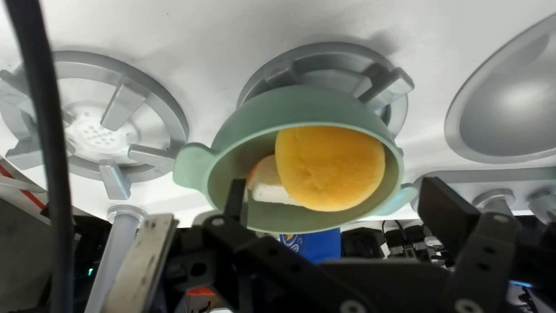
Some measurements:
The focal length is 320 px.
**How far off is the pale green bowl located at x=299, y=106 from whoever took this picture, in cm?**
15.9 centimetres

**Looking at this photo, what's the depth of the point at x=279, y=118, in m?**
0.156 metres

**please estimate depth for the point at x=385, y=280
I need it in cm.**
9.0 centimetres

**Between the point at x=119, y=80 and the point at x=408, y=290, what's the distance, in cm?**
19.3 centimetres

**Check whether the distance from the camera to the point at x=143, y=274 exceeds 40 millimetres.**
Yes

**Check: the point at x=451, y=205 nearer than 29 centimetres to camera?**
Yes

